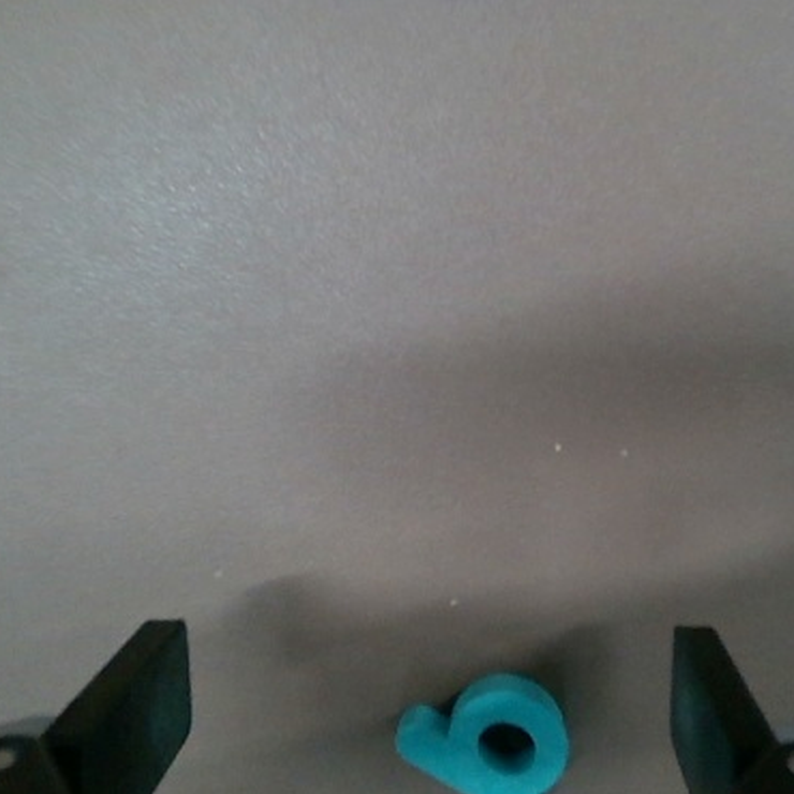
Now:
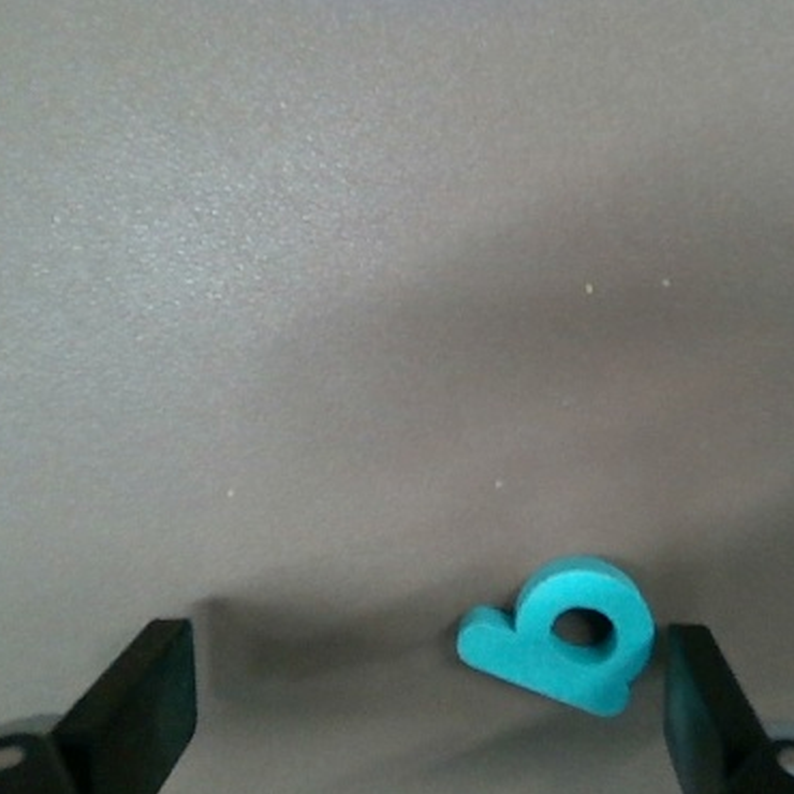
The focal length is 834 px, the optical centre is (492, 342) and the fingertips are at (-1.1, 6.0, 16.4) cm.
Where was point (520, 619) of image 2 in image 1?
[453, 726]
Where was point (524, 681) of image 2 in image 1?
[449, 781]
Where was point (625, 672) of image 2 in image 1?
[538, 785]
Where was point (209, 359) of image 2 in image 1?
[228, 403]
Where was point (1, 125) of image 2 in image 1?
[66, 193]
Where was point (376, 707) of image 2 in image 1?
[317, 782]
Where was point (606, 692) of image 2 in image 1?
out of view
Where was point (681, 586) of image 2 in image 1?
[602, 705]
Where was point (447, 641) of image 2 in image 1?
[388, 732]
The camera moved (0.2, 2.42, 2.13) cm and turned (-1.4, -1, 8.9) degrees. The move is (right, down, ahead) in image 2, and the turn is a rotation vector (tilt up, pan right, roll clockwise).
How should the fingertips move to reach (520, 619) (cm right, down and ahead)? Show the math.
Match in image 1: (453, 726)
Lens distortion: small
Without the rotation = (453, 726) rotated by (1.4, 1, -8.9) degrees = (526, 702)
Parallax in y = 702 − 619 = 83 px
Pixels from centre = 702 − 342 = 360 px
Depth = (focal length × move down − pixels from centre × move ahead) ÷ parallax = (834 × 2.42 − 360 × 2.13) ÷ 83 = (2018.28 − 766.8) ÷ 83 = 1251.48 ÷ 83 = 15.1 cm
Right of the camera = (x − centre x) × depth ÷ focal length = (520 − 492) × 15.1 ÷ 834 = 0.5 cm
Down from the camera = (y − centre y) × depth ÷ focal length = (619 − 342) × 15.1 ÷ 834 = 5.0 cm
Offset = (right, down, depth) − fingertips = (0.5, 5.0, 15.1) − (-1.1, 6.0, 16.4) = (1.6, -1.0, -1.3) cm
Would closing now pinch that exact spot? maybe
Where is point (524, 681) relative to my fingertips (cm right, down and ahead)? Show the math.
Match in image 1: (449, 781)
Lens distortion: small
Without the rotation = (449, 781) rotated by (1.4, 1, -8.9) degrees = (530, 756)
Parallax in y = 756 − 681 = 75 px
Pixels from centre = 756 − 342 = 414 px
Depth = (focal length × move down − pixels from centre × move ahead) ÷ parallax = (834 × 2.42 − 414 × 2.13) ÷ 75 = (2018.28 − 881.82) ÷ 75 = 1136.46 ÷ 75 = 15.2 cm
Right of the camera = (x − centre x) × depth ÷ focal length = (524 − 492) × 15.2 ÷ 834 = 0.6 cm
Down from the camera = (y − centre y) × depth ÷ focal length = (681 − 342) × 15.2 ÷ 834 = 6.2 cm
Offset = (right, down, depth) − fingertips = (0.6, 6.2, 15.2) − (-1.1, 6.0, 16.4) = (1.7, 0.2, -1.2) cm
Would closing now pinch that exact spot? yes
